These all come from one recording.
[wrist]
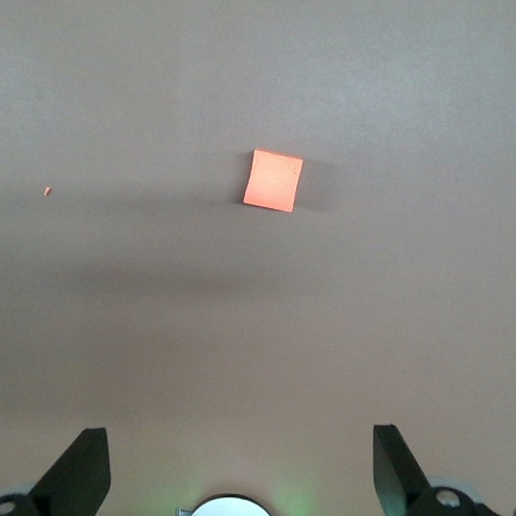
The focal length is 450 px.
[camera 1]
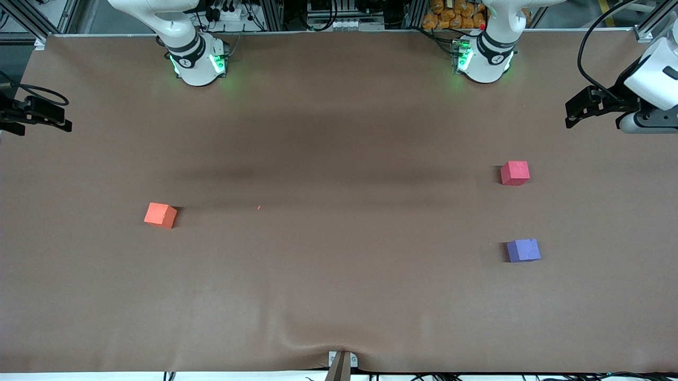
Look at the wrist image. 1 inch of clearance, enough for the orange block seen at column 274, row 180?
no
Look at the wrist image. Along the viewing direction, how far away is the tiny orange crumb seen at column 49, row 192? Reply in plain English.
It's roughly 23.6 inches from the lens.
